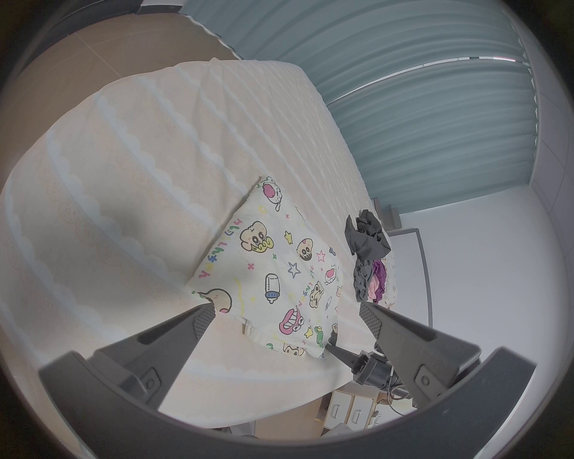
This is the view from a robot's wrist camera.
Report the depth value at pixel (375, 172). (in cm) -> 150.7cm
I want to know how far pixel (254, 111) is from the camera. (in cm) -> 28.8cm
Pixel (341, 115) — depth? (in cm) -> 112.6cm
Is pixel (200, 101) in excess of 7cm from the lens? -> yes
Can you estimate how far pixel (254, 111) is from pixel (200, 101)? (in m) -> 0.134m
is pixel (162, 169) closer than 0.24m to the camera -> yes
